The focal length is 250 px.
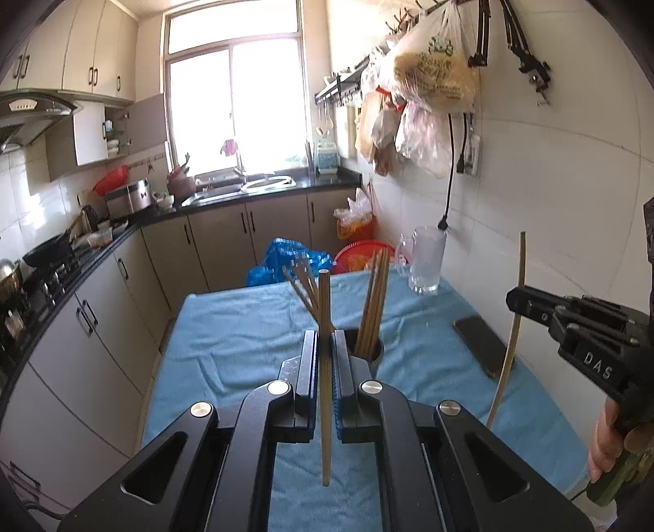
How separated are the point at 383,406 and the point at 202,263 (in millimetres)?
1646

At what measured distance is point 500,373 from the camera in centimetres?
35.9

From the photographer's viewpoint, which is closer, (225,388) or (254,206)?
(225,388)

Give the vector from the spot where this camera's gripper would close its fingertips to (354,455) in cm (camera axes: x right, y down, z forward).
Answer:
(4.1, 21.9, 15.2)

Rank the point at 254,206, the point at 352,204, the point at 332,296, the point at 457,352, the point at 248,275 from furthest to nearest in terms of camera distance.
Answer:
1. the point at 254,206
2. the point at 352,204
3. the point at 248,275
4. the point at 332,296
5. the point at 457,352

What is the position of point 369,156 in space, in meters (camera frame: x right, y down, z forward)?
(0.200, -0.526, 1.039)

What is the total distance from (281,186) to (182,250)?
75.4 centimetres

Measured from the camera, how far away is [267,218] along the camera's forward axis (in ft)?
4.803

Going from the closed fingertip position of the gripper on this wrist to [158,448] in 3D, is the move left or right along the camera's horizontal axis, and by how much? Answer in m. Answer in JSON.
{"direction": "left", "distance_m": 0.046}

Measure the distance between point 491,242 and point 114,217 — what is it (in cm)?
191.1

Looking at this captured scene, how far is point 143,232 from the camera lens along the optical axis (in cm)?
128.7

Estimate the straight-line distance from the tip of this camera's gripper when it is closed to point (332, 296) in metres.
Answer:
0.487

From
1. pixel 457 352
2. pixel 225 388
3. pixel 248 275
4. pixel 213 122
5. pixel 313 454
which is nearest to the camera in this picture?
pixel 313 454

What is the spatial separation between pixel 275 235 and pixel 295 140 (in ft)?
2.959

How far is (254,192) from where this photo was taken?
4.631 feet

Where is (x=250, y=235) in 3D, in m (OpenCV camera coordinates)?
(-0.456, -0.228, 1.490)

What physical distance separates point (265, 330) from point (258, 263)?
112.4cm

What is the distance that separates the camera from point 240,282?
161.9 cm

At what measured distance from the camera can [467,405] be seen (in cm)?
32.5

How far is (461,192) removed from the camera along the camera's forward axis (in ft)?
2.187

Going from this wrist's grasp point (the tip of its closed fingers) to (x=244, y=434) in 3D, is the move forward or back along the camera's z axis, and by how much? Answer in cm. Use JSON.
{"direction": "back", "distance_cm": 7.4}

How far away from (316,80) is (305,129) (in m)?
0.431

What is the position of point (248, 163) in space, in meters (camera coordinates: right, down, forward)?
(-0.616, -0.887, 1.830)

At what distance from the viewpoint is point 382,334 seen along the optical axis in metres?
0.492

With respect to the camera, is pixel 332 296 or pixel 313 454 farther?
pixel 332 296

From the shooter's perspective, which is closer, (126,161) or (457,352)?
(457,352)

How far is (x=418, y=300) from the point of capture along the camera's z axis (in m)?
0.582
